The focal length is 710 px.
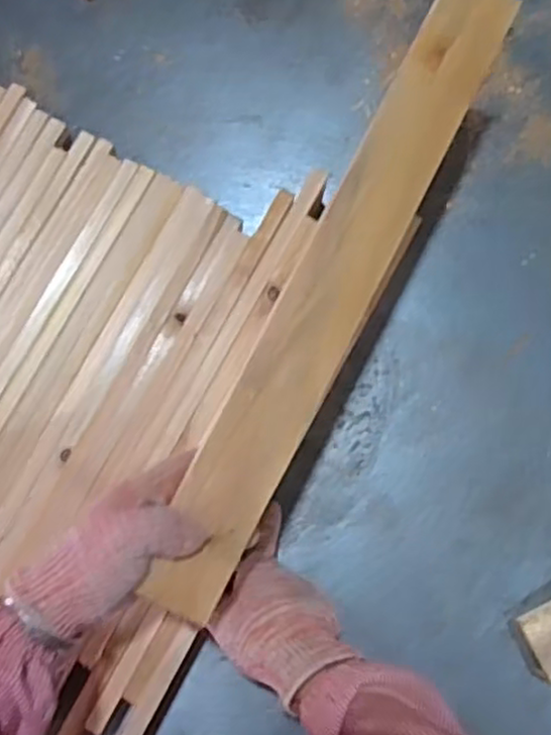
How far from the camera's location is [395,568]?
2.040ft

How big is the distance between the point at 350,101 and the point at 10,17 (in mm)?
335

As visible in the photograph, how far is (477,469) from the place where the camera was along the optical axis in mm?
634

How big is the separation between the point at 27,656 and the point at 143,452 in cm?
19.8

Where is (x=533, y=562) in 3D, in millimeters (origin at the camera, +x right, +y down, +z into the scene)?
(226, 172, 618)

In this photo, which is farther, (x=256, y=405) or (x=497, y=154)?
(x=497, y=154)

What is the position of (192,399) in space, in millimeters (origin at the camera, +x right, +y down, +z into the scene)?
(-69, 27, 592)

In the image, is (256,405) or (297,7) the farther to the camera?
(297,7)

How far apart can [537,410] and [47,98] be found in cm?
53.5

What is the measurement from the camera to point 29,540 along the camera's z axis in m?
0.561

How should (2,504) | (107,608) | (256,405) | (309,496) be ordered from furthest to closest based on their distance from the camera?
(309,496), (2,504), (256,405), (107,608)

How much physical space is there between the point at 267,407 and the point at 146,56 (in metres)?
0.397

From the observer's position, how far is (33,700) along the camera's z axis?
0.411 m

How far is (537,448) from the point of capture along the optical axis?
0.638m

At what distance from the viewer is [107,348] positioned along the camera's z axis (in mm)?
597

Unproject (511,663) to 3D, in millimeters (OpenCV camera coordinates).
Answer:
(204, 257, 605)

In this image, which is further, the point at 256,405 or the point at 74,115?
the point at 74,115

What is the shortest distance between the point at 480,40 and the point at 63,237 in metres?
0.365

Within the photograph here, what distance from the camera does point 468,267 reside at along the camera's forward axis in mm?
670

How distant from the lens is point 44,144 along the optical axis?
62.1 cm

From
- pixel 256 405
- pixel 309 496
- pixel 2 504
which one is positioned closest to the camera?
pixel 256 405

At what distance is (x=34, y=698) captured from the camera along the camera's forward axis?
0.412m

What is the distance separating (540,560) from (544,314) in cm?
22.3
